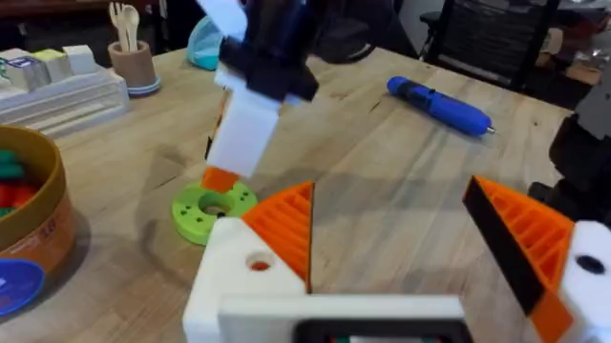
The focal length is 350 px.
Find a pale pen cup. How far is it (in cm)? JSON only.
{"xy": [132, 59], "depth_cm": 52.5}
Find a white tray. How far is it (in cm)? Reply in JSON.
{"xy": [57, 90], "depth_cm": 45.2}
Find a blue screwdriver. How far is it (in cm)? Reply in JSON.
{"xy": [439, 103], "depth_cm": 62.0}
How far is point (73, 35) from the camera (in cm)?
247.9
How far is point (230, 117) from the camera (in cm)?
24.1
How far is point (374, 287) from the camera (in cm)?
33.6
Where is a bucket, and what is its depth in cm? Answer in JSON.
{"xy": [38, 238], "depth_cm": 25.1}
